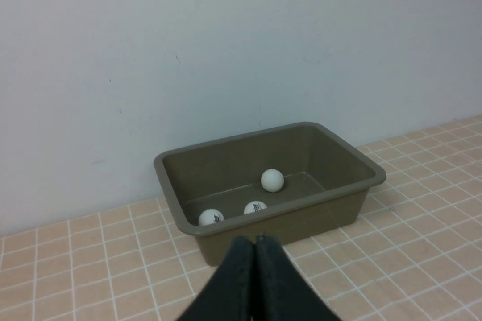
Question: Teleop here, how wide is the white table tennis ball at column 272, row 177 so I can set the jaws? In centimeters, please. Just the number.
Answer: 4.1

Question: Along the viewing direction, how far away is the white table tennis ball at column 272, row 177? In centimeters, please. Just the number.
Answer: 69.9

